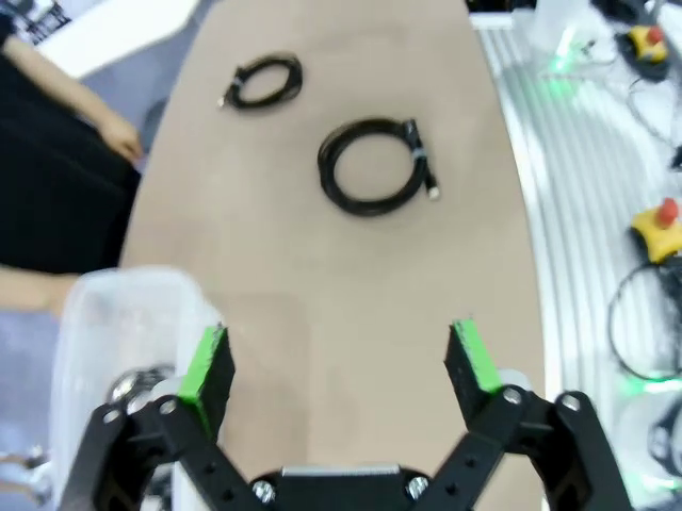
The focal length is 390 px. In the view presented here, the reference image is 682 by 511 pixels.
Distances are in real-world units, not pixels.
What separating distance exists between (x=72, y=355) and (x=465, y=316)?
48.6cm

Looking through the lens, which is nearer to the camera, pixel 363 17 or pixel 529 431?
pixel 529 431

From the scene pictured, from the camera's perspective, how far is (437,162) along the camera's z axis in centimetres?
49.0

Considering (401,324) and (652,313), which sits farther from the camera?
(652,313)

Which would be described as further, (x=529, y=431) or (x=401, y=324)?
(x=401, y=324)

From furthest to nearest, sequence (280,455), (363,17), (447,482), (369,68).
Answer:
(363,17)
(369,68)
(280,455)
(447,482)

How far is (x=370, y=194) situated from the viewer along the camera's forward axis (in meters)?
0.495

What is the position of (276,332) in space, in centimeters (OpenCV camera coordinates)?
(-7.6, 8.6, 45.8)

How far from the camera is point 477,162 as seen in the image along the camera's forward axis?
477 millimetres

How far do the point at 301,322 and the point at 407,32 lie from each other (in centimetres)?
52.8

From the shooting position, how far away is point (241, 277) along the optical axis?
496 mm

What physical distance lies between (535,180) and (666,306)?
321mm

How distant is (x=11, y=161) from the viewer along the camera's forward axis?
0.454 meters

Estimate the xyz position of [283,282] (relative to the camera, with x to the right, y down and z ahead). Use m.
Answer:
(-0.070, 0.026, 0.479)

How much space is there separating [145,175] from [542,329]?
2.152ft

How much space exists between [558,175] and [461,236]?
12.10 inches

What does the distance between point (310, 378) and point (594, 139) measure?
659 mm

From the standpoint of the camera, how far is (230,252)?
513 millimetres

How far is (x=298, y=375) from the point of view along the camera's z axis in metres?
0.433

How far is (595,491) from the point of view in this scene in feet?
0.201

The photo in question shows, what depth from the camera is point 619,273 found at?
514mm

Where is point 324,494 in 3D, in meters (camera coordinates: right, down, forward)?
(-0.003, 0.050, 0.073)

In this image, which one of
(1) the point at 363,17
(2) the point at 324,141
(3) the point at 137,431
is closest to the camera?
(3) the point at 137,431
